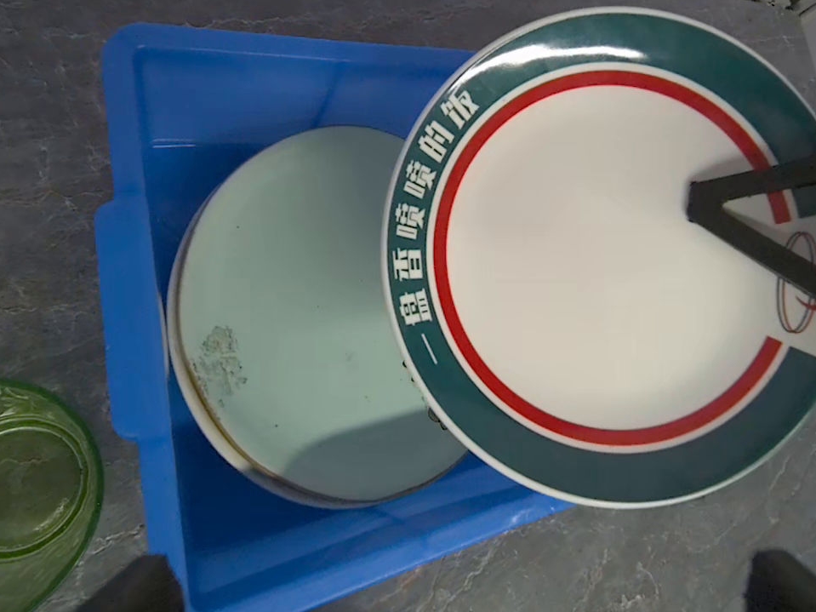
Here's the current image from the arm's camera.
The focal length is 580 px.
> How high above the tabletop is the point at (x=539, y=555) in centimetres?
0.0 cm
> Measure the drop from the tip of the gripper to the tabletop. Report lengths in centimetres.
26.2 cm
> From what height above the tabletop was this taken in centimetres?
35.6 cm
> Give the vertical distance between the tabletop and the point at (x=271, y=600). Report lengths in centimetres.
9.9 cm
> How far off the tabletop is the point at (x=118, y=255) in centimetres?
9.8 cm
